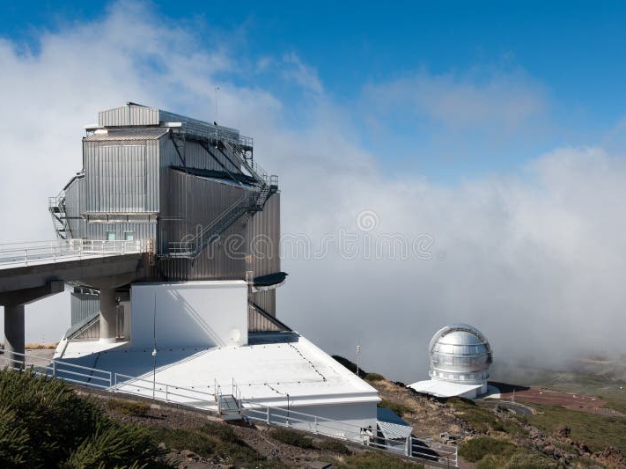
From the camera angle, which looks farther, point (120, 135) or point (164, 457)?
point (120, 135)

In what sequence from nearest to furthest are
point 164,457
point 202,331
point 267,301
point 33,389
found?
1. point 33,389
2. point 164,457
3. point 202,331
4. point 267,301

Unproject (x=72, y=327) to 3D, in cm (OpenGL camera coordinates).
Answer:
(-1187, -461, -2666)

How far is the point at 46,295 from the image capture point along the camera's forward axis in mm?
16882

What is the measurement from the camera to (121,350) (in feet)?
72.5

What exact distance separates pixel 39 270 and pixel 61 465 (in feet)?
35.4

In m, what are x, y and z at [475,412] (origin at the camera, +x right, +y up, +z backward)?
(8.46, -9.25, -28.10)

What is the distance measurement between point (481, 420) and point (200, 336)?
46.2 ft

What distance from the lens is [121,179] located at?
77.9 feet

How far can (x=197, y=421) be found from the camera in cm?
1379

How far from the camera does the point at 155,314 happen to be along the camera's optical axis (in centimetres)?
2249

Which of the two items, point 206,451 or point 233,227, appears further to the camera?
point 233,227

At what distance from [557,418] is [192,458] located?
33.7m

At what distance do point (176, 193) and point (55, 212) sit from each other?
7.59 meters

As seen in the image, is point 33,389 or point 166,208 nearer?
point 33,389

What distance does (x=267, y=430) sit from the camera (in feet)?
46.9

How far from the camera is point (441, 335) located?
146 feet

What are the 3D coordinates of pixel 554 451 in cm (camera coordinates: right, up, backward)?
(903, -814, -2024)

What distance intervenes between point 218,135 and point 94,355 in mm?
13582

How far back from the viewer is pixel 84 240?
70.6ft

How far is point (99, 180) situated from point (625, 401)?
59.2 metres

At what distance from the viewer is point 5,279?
1516 cm

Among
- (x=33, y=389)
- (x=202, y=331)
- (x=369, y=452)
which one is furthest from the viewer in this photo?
(x=202, y=331)
